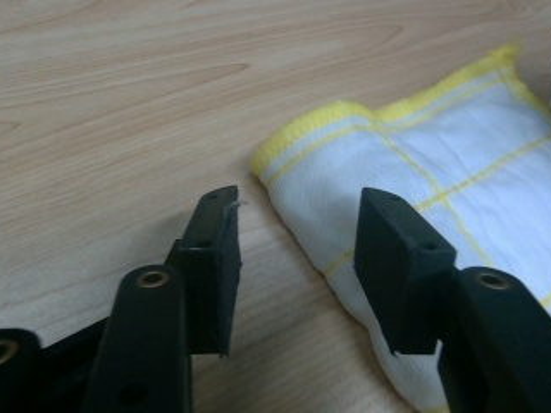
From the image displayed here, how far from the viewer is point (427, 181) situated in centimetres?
12.6

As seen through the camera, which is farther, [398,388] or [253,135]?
[253,135]

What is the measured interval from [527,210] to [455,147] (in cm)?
3.4

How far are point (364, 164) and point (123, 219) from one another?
78 mm

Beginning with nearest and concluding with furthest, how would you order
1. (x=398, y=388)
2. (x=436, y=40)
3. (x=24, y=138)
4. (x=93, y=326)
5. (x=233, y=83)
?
(x=93, y=326), (x=398, y=388), (x=24, y=138), (x=233, y=83), (x=436, y=40)

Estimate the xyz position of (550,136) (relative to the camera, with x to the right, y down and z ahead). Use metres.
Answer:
(0.118, -0.030, 0.163)

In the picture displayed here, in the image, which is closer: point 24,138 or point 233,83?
point 24,138

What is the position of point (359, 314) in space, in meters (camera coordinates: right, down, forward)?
(0.024, 0.031, 0.110)

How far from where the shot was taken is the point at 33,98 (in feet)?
0.43

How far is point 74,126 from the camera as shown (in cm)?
12.9

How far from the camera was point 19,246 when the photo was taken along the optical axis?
0.10 metres

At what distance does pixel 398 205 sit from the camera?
0.09 m

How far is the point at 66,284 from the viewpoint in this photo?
0.333ft

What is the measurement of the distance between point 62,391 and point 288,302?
67 millimetres

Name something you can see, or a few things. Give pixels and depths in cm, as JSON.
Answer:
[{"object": "towel", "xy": [451, 198], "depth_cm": 12.6}]

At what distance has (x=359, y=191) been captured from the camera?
0.11m

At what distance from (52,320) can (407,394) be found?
9.3 centimetres

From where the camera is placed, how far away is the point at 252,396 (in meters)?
0.10
